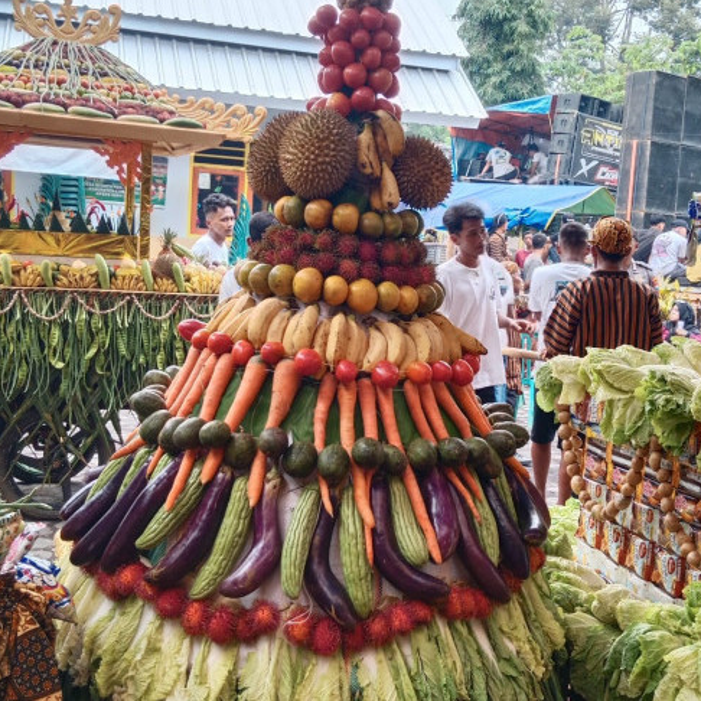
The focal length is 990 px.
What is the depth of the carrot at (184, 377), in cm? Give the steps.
Edge pixels: (201, 349), (168, 408)
Real size ≈ 20.1 cm
Apparent size = √((201 − 168)² + (408 − 349)²) = 68 px
Distance = focal length × real size ÷ apparent size = 990 × 20.1 ÷ 68 = 292.6 cm
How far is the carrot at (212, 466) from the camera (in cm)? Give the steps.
Edge pixels: (216, 448), (206, 484)
Real size ≈ 9.7 cm
Apparent size = √((216 − 206)² + (484 − 448)²) = 37 px
Distance = focal length × real size ÷ apparent size = 990 × 9.7 ÷ 37 = 259.5 cm
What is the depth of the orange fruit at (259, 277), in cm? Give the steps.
Edge pixels: (259, 263), (259, 295)
Real size ≈ 9.2 cm
Apparent size = 295 − 263 = 32 px
Distance = focal length × real size ÷ apparent size = 990 × 9.2 ÷ 32 = 284.6 cm
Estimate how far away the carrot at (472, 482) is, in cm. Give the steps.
Edge pixels: (461, 466), (482, 499)
Real size ≈ 10.8 cm
Apparent size = √((482 − 461)² + (499 − 466)²) = 39 px
Distance = focal length × real size ÷ apparent size = 990 × 10.8 ÷ 39 = 274.2 cm
